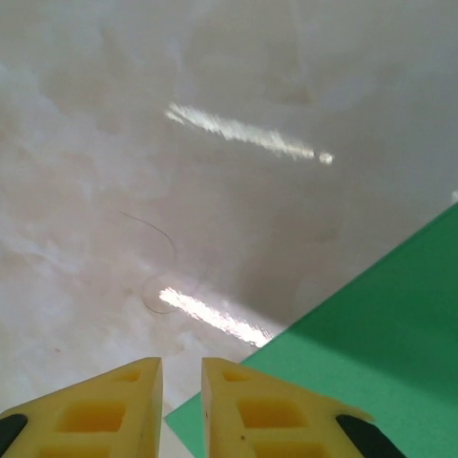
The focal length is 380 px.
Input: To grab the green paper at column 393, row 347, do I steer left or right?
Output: right
